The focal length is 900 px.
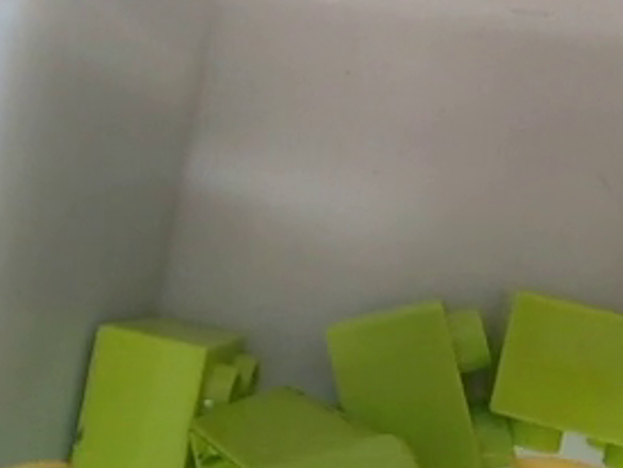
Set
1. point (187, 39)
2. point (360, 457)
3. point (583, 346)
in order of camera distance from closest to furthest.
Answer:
point (360, 457), point (583, 346), point (187, 39)

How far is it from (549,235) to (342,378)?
0.173 feet

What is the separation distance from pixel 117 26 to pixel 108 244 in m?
0.04

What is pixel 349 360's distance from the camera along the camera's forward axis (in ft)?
0.47

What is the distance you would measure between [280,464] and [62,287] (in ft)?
0.14

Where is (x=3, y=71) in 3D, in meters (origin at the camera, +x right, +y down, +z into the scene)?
(-0.037, -0.020, 0.106)

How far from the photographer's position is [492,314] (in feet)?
0.56

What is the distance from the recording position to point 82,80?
12.3 centimetres

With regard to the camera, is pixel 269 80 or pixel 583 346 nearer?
pixel 583 346

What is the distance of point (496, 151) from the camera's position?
170mm

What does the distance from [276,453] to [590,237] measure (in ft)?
0.26

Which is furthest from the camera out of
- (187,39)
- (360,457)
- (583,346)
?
(187,39)

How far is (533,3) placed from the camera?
0.492 ft

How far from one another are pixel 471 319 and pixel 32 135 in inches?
2.82

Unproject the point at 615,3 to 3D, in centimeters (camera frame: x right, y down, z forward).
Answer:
(4.9, -3.7, 14.4)

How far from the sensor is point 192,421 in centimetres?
14.4

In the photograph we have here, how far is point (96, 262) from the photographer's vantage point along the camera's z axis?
141mm

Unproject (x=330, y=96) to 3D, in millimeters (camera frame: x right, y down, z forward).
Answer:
(4, -27, 173)

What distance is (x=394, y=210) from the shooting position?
0.566ft

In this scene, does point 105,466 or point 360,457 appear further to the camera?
point 105,466

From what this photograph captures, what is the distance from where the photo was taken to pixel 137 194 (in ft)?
0.50

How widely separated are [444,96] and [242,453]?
0.269 feet

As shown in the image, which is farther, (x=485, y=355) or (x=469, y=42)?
(x=469, y=42)
